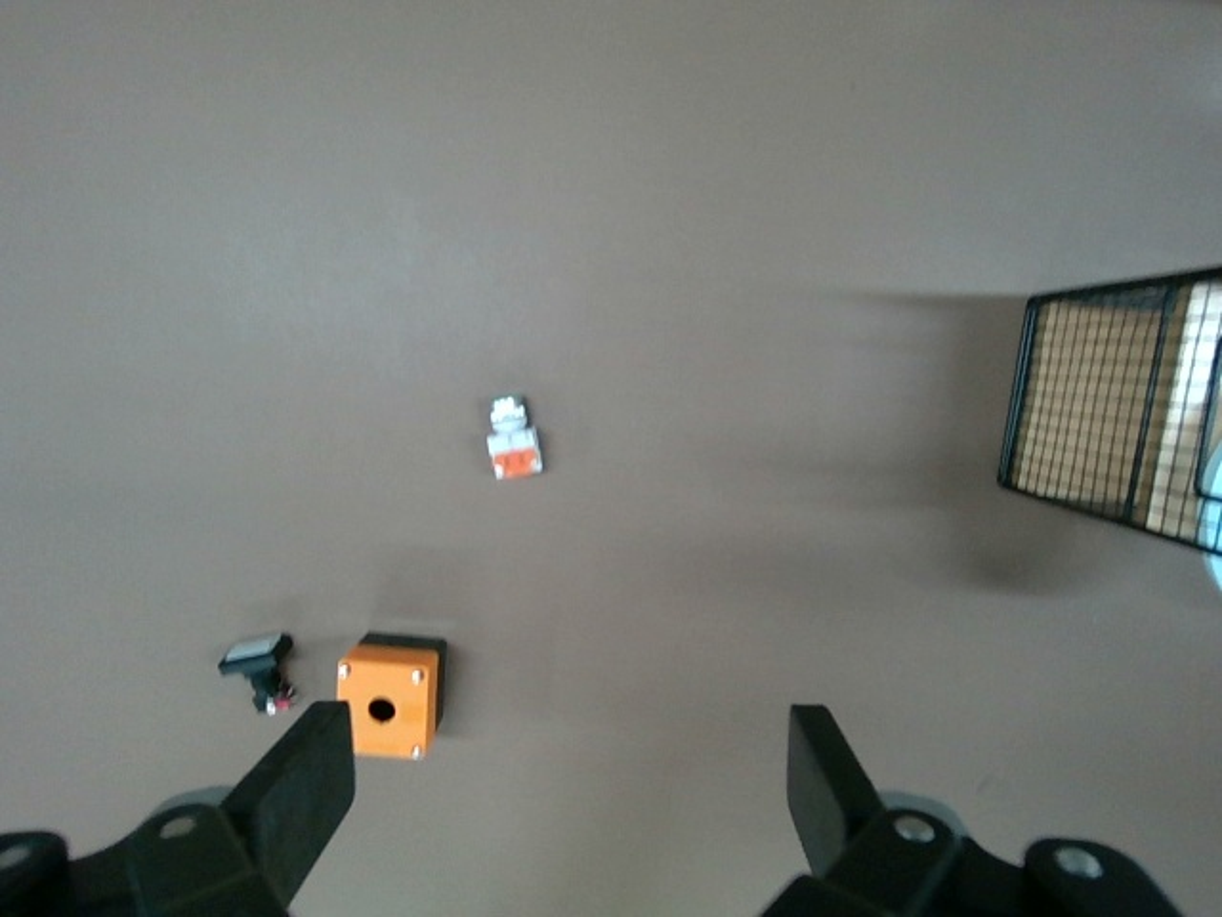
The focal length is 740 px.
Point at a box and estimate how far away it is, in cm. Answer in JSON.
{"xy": [392, 698], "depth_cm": 57.8}
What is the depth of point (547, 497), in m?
0.618
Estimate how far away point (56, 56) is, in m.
0.567
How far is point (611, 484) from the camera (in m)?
0.616
